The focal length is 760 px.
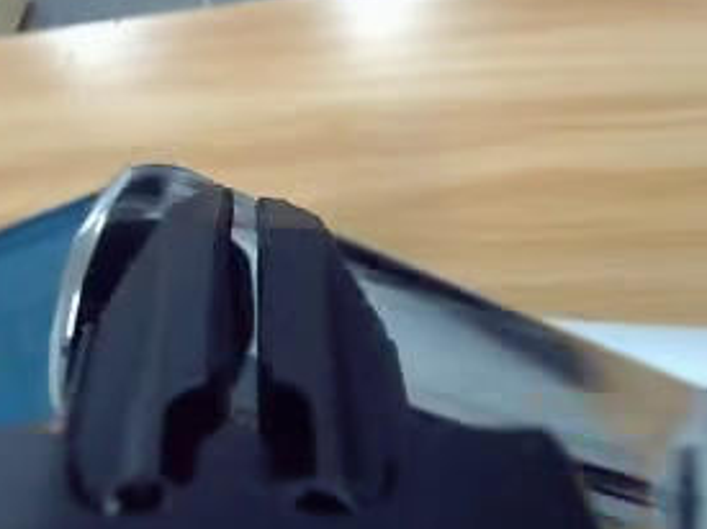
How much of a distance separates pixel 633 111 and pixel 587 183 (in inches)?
1.98

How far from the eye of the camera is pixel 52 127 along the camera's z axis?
61.5 centimetres

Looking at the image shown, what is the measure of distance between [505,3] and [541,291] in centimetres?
20.2

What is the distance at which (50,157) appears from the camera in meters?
0.601

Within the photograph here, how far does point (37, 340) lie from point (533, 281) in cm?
34.2

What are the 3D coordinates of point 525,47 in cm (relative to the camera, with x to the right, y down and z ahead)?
(10.6, -13.6, 50.1)

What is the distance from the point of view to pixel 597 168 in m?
0.456

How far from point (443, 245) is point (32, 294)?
30.7 centimetres

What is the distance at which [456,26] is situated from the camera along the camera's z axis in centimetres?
52.5

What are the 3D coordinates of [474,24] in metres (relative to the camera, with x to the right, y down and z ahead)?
(0.078, -0.158, 0.521)

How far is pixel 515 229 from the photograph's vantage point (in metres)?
0.457

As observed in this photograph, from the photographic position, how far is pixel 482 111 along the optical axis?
0.493m

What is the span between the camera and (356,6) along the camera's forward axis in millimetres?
558

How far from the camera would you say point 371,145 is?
50.9cm

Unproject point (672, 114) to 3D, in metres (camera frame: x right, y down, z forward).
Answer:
(0.174, -0.083, 0.455)

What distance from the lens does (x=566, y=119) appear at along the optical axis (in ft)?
1.553

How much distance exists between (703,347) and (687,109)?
289mm
